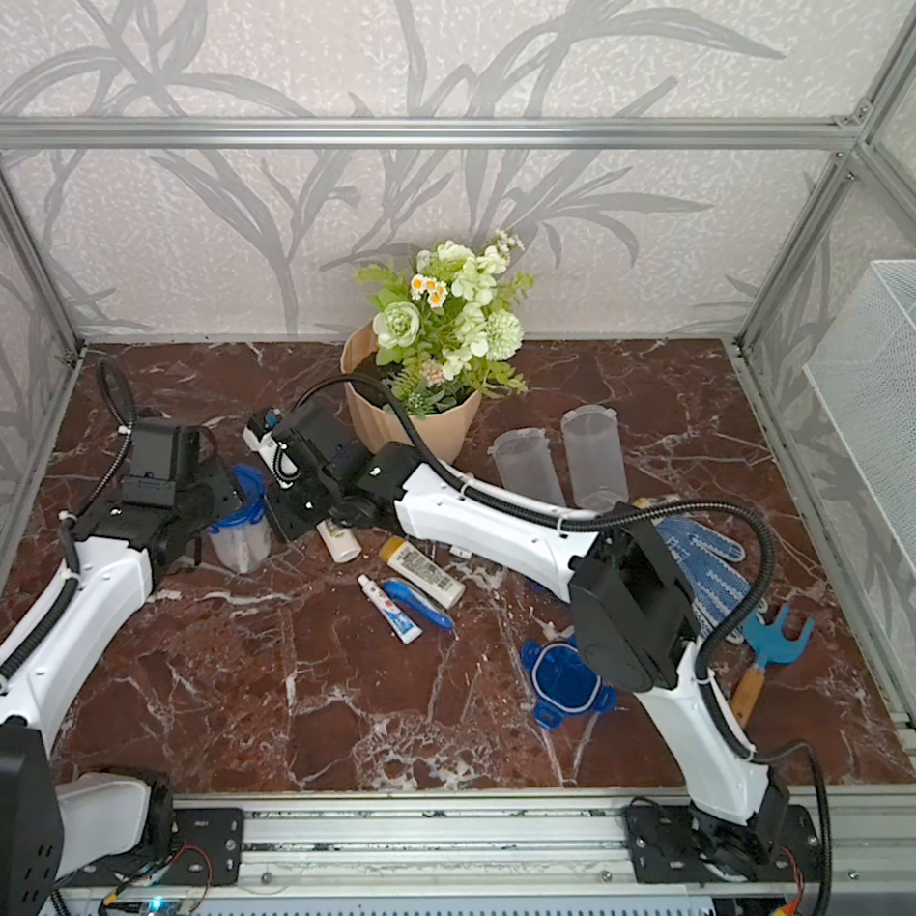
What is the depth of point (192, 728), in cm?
83.2
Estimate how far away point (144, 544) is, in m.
0.581
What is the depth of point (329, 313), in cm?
123.5
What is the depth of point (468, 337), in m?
0.834
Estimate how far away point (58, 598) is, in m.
0.507
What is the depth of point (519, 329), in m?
0.875
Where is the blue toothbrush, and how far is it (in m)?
(397, 590), 0.927 m
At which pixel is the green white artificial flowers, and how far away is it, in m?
(444, 333), 0.860 m
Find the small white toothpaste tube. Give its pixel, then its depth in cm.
(407, 631), 89.9 cm
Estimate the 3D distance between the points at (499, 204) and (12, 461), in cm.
84.4
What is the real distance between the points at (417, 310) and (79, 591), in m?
0.503
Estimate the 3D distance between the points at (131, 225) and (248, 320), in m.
0.251
